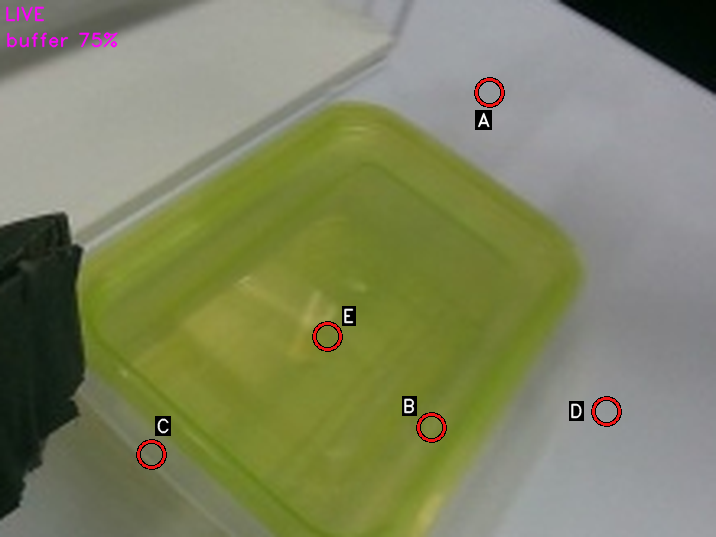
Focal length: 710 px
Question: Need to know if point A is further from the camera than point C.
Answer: Yes

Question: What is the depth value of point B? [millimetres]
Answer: 239 millimetres

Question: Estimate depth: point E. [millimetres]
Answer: 253 millimetres

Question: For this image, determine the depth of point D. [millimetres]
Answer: 275 millimetres

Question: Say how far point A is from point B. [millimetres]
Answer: 223 millimetres

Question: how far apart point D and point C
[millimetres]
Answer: 168 millimetres

